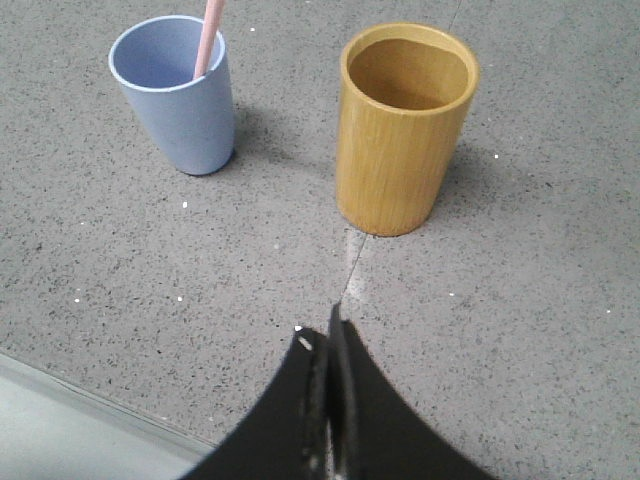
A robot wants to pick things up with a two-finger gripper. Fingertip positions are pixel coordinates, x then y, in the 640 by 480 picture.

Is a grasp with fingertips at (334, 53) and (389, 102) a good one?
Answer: Yes

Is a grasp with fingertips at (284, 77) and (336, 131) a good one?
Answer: No

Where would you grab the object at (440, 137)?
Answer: [[332, 103], [474, 107]]

